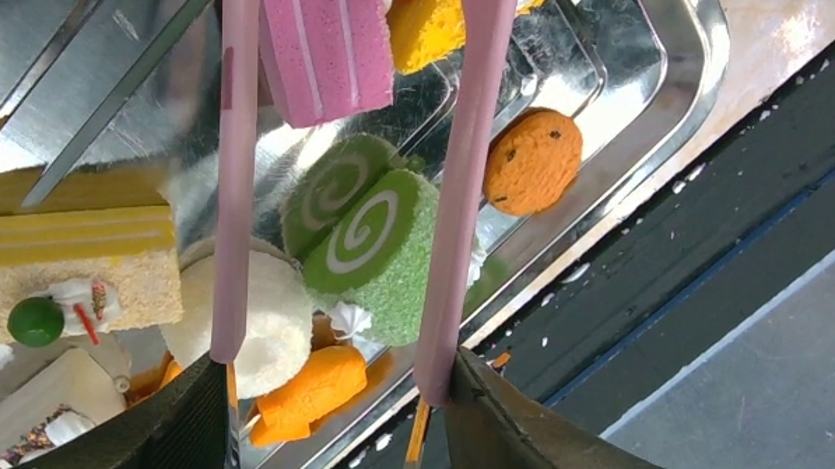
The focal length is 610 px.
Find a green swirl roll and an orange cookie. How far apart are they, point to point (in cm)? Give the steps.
Green swirl roll: pixel (360, 158), depth ≈ 22.0 cm
Orange cookie: pixel (532, 165), depth ≈ 23.2 cm
Gap across the image ≈ 6.6 cm
Depth gap = 23.2 - 22.0 = 1.2 cm
Total distance = sqrt(gap across the image^2 + depth gap^2) = sqrt(6.6^2 + 1.2^2) = 6.7 cm
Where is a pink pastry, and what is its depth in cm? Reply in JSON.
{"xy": [322, 35], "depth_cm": 16.3}
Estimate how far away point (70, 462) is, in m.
0.079
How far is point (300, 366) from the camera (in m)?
0.226
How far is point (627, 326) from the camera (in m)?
0.313
